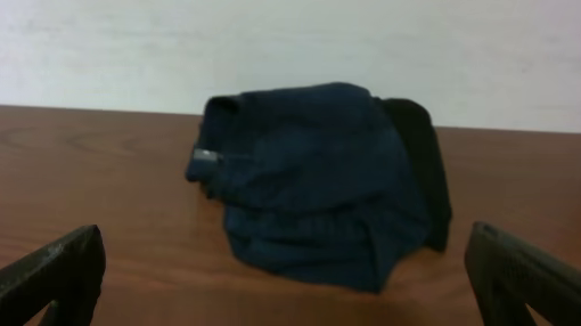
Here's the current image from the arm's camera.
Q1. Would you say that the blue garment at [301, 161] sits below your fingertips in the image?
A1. No.

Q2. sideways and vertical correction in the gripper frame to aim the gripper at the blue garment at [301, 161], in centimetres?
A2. You'd move 2.1 centimetres right and 14.9 centimetres down.

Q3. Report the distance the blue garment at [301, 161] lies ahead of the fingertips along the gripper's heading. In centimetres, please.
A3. Roughly 29.5 centimetres.

